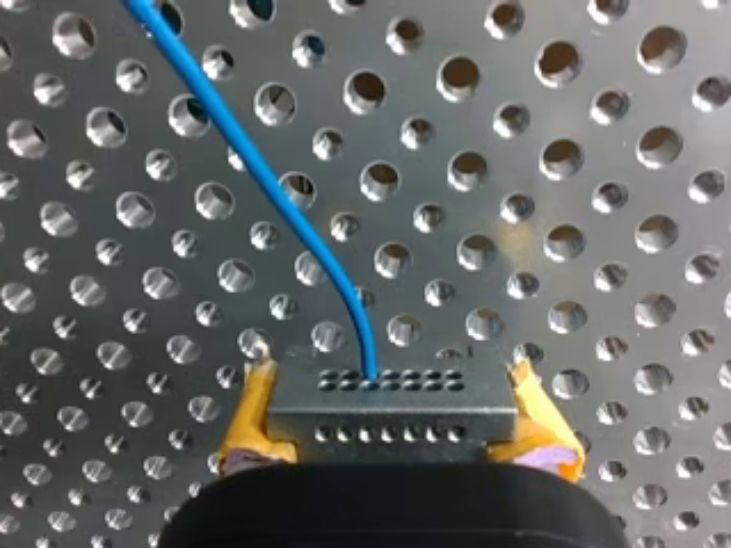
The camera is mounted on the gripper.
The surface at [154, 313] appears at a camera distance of 18.1 cm.
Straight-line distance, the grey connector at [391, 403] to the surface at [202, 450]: 10.7 cm.
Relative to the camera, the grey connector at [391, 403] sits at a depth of 11.4 cm.
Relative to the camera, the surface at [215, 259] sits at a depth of 17.1 cm.
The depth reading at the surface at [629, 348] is 16.9 cm.
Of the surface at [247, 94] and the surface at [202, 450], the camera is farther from the surface at [202, 450].
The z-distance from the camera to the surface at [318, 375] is 12.3 cm.
